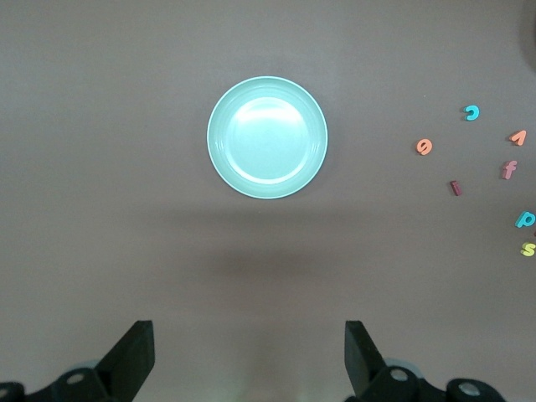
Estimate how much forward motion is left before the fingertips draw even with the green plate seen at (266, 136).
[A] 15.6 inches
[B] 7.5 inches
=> A
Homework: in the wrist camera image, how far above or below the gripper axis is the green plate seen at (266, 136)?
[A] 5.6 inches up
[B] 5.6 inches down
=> A
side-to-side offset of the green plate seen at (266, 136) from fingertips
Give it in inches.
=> 0.1 inches to the right
